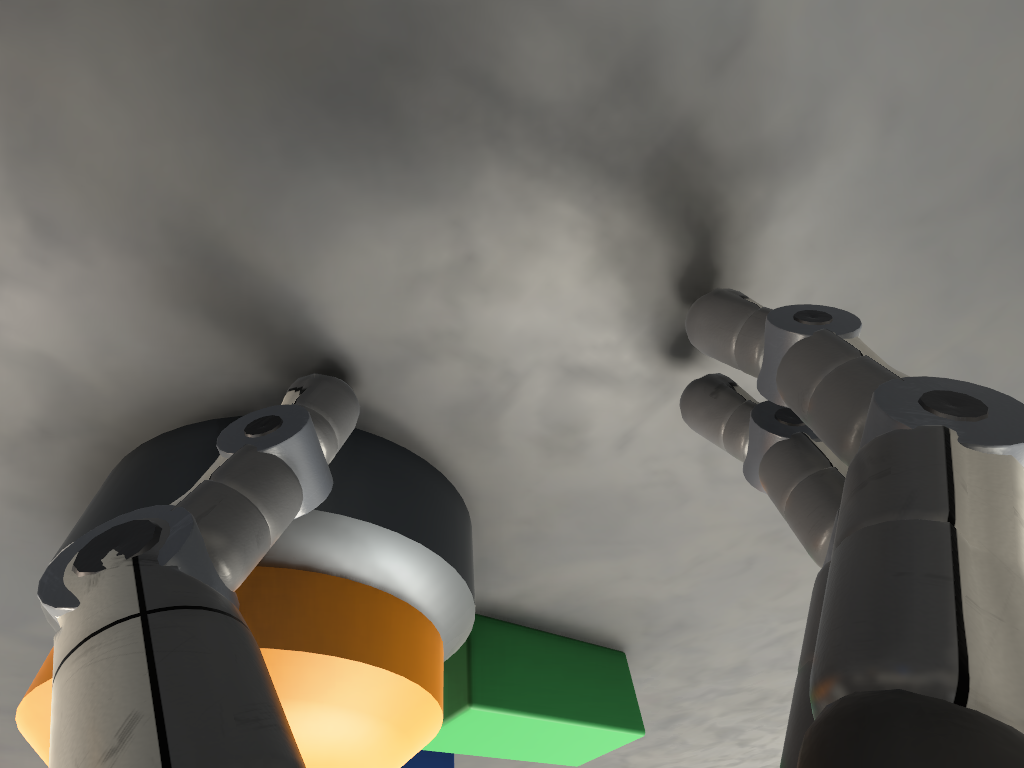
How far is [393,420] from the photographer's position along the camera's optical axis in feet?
0.476

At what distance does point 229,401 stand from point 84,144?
0.211 ft

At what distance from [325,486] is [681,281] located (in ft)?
0.319

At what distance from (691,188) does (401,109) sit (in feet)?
0.206

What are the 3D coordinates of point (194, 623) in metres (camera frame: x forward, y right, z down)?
(0.063, -0.040, 0.030)

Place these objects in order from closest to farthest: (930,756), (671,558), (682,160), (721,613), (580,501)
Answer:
(930,756)
(682,160)
(580,501)
(671,558)
(721,613)

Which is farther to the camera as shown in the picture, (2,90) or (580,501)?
(580,501)

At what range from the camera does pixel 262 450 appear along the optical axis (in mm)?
97

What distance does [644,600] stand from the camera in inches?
9.05

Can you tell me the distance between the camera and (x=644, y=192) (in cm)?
11.0

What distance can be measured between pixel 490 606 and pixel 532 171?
183 millimetres

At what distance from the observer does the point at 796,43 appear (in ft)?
0.311

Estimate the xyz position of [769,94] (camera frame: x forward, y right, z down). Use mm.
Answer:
(100, 51, -58)

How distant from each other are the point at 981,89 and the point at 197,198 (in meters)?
0.162

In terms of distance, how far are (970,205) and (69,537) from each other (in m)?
0.234

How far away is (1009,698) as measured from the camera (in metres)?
0.037

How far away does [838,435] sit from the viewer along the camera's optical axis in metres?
0.078

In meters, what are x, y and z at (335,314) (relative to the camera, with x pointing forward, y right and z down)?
(0.122, -0.043, -0.017)

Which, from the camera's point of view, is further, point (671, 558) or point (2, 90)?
point (671, 558)

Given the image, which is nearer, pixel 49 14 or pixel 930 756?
pixel 930 756

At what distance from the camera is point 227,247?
0.109 meters

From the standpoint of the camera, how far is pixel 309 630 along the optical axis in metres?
0.110

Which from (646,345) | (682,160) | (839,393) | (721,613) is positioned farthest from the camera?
(721,613)
